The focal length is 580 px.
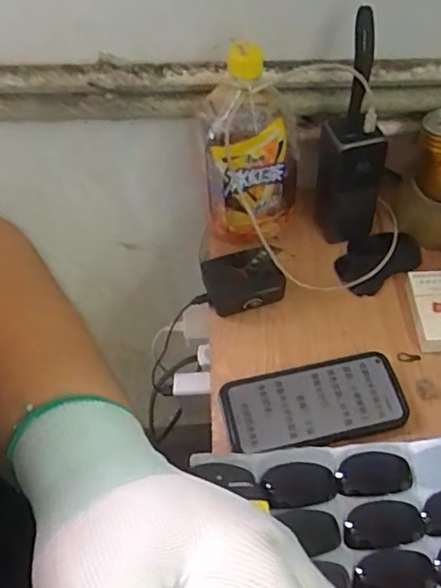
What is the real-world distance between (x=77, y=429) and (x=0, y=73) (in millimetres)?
475

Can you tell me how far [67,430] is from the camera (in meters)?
0.234

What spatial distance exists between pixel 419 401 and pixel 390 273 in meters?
0.162

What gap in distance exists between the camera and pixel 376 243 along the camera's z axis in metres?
0.647

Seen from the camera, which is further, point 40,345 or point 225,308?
point 225,308

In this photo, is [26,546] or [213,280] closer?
[26,546]

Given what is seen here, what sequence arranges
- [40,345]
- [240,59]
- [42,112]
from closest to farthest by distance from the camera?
[40,345], [240,59], [42,112]

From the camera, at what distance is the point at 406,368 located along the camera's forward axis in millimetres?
551

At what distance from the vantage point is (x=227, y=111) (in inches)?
24.26

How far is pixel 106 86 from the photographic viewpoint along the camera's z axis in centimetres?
61.3

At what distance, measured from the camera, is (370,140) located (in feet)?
1.836

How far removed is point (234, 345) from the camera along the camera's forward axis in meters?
0.584

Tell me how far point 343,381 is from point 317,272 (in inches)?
6.16

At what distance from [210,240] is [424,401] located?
0.965 ft

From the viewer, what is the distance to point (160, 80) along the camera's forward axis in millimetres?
607

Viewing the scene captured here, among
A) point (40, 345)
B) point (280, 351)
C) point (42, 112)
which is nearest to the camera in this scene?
point (40, 345)

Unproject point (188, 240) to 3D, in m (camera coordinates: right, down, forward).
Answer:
(-0.036, -0.064, 0.780)

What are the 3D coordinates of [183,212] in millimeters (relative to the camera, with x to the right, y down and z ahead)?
(-40, -95, 739)

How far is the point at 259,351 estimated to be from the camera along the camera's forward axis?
57.6cm

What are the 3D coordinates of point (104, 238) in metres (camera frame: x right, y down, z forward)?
(-0.145, -0.067, 0.801)

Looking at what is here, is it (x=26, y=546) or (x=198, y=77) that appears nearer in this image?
(x=26, y=546)

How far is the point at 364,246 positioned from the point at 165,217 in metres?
0.254

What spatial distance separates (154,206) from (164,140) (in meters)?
0.114
